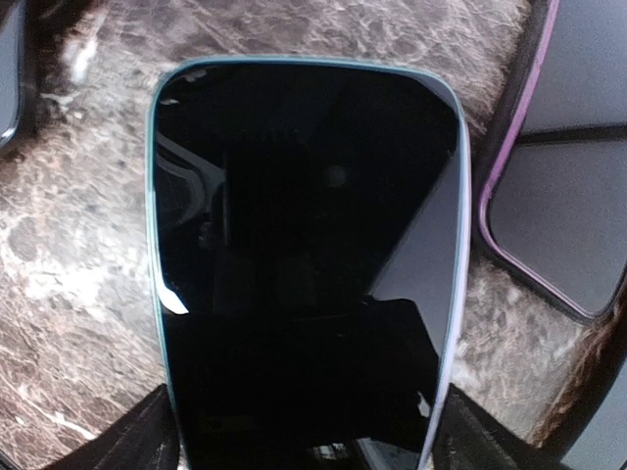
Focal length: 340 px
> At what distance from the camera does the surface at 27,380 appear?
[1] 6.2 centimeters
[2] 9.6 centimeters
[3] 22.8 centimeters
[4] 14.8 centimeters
[2] 9.6 centimeters
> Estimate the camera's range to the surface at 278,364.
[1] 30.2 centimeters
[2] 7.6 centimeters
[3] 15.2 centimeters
[2] 7.6 centimeters
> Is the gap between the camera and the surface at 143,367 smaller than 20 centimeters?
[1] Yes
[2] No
[1] Yes
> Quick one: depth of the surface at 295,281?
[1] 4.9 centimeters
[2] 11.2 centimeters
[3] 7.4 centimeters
[3] 7.4 centimeters
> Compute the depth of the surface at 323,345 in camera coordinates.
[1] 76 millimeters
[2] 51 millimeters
[1] 76 millimeters
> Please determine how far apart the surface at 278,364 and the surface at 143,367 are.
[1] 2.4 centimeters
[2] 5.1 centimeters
[2] 5.1 centimeters
